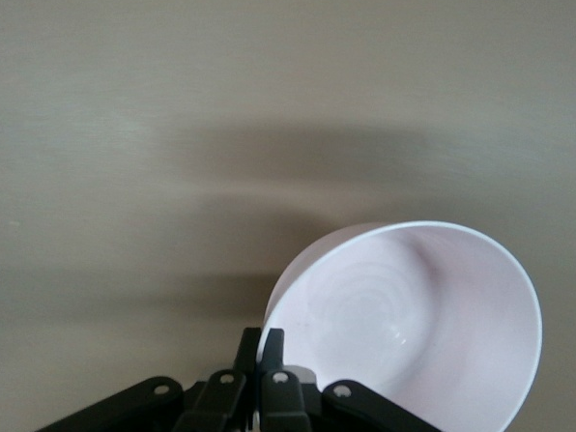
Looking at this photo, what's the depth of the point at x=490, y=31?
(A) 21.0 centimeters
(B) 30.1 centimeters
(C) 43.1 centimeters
(A) 21.0 centimeters

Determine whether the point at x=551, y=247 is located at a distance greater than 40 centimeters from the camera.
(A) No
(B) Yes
(A) No

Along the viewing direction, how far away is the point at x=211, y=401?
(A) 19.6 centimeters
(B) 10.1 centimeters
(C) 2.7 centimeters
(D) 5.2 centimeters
(B) 10.1 centimeters

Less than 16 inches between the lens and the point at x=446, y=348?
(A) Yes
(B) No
(A) Yes

